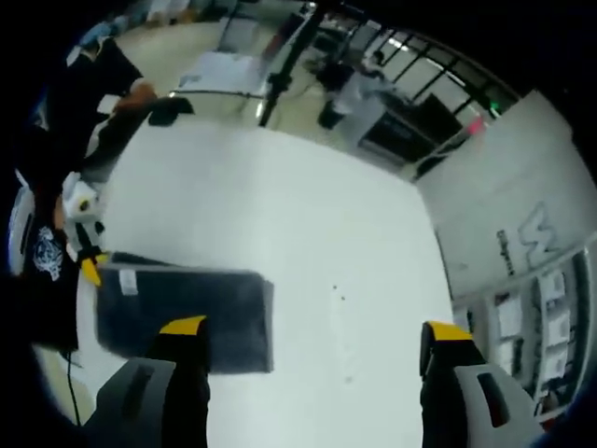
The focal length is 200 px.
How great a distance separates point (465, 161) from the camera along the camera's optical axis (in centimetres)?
186.5

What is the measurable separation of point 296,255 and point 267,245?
67 mm

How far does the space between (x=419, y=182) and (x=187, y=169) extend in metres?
2.907

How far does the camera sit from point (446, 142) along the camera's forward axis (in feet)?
6.460

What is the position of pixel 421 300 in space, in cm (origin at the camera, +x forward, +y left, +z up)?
(57.4, -38.0, -22.9)

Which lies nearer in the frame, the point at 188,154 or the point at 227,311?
the point at 227,311

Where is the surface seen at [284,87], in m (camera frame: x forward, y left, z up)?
(0.550, 0.087, 0.506)

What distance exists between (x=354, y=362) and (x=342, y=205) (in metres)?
0.421

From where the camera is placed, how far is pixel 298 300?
1.280ft

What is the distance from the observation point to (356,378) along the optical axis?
0.363 meters

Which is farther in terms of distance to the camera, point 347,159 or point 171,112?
point 347,159

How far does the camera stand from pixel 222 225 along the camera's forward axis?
0.377 meters

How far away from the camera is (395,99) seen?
6.236ft

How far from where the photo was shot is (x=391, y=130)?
6.274 feet

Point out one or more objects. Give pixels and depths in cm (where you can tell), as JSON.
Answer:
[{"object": "towel", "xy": [177, 312], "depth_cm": 25.3}, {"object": "black stand", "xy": [291, 62]}, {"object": "white table", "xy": [308, 215], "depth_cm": 49.3}]

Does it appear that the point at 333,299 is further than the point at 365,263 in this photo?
No

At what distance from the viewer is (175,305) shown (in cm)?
25.5

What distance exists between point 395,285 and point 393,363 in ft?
0.772
